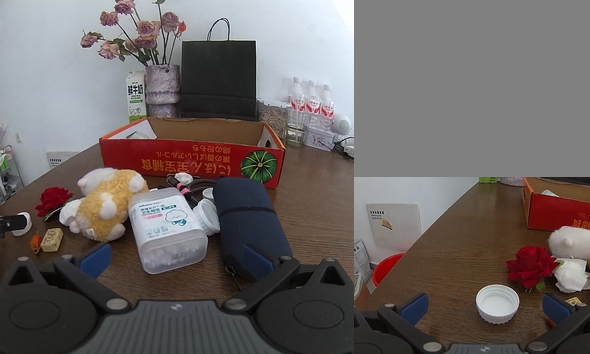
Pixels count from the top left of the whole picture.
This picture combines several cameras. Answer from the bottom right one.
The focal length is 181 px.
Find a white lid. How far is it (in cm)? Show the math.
Position in the image: (497, 307)
Endpoints: (475, 304), (519, 304)
Span in pixels = 519 − 475 = 44 px
Physical span ≈ 4.2 cm
Distance = focal length × physical span / span in pixels = 181 × 4.2 / 44 = 17.3 cm
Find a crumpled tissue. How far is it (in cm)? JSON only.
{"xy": [571, 274], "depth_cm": 19.1}
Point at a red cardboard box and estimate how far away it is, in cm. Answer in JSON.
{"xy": [578, 216], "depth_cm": 30.8}
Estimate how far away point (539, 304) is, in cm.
18.5
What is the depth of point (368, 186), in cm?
91.3
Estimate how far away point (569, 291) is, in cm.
18.9
